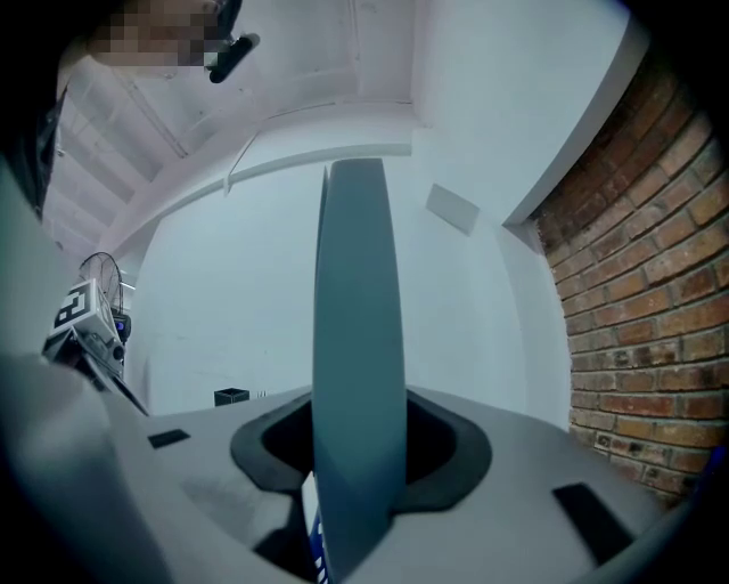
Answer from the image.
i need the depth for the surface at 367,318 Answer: 8.1 centimeters
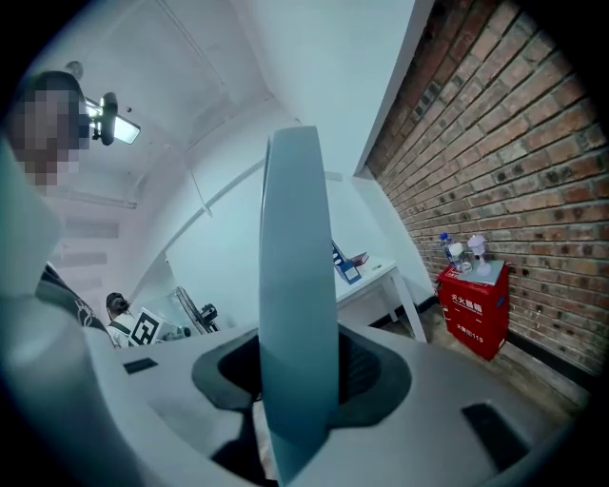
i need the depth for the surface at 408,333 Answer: 92.0 centimeters
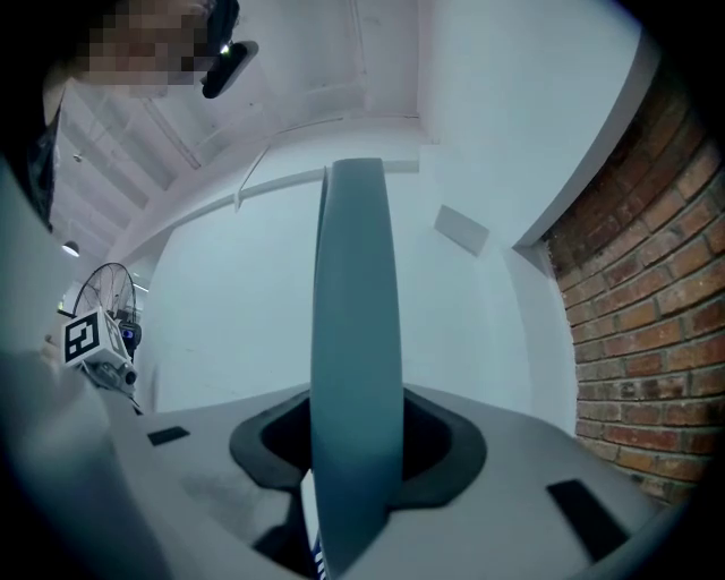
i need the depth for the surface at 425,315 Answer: 56.0 centimeters
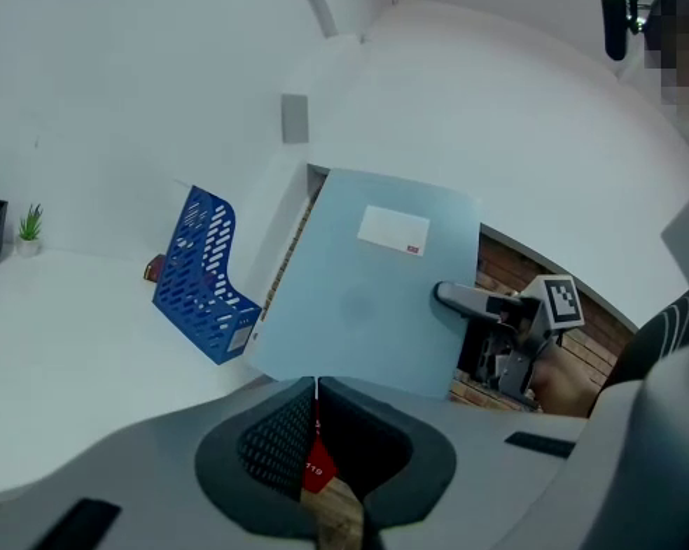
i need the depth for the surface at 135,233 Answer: 45.8 centimeters
